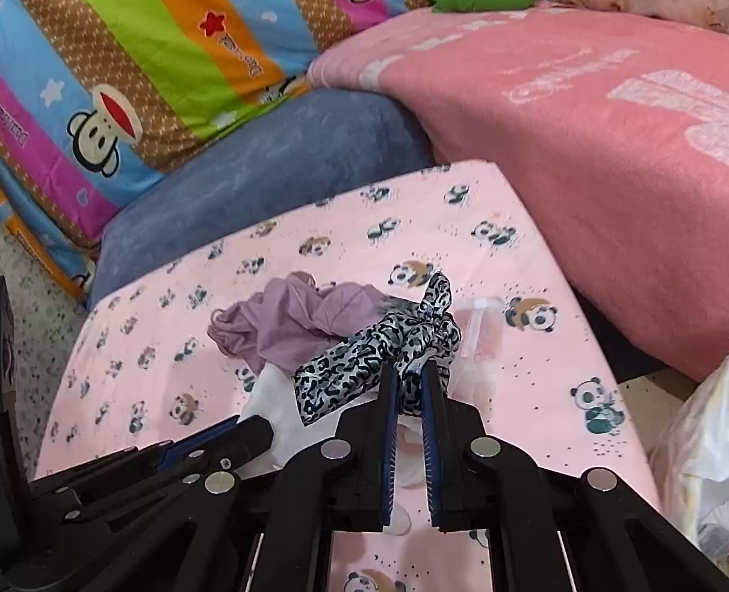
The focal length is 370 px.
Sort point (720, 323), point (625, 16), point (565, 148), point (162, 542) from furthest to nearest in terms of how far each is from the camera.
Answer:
point (625, 16) > point (565, 148) > point (720, 323) > point (162, 542)

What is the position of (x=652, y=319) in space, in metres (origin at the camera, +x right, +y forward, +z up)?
(0.295, 0.302, -0.026)

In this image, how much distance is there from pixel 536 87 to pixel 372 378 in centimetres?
39.9

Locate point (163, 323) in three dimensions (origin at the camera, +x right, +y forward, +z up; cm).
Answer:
(-23.2, 38.5, -3.2)

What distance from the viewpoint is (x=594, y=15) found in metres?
0.551

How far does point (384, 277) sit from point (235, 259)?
0.195m

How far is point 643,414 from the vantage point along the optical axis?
33.6 centimetres

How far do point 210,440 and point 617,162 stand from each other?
0.364m

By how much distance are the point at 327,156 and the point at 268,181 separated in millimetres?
111

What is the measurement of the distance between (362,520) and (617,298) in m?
0.399

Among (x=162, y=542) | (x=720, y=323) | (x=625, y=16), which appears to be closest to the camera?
(x=162, y=542)

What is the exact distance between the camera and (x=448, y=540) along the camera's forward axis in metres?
0.159

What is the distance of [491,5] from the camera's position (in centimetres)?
75.5

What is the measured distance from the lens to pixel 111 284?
54.9 cm

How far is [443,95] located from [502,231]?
291 millimetres

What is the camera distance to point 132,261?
558 millimetres

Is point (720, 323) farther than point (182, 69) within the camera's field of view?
No

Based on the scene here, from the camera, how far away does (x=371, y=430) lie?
0.086 metres

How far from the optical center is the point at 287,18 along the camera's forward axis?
0.721 meters

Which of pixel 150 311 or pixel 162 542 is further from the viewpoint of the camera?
pixel 150 311

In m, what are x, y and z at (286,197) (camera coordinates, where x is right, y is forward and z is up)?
(-0.134, 0.609, 0.165)

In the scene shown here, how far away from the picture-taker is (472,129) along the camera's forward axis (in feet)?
1.474

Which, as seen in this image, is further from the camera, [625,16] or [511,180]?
[625,16]
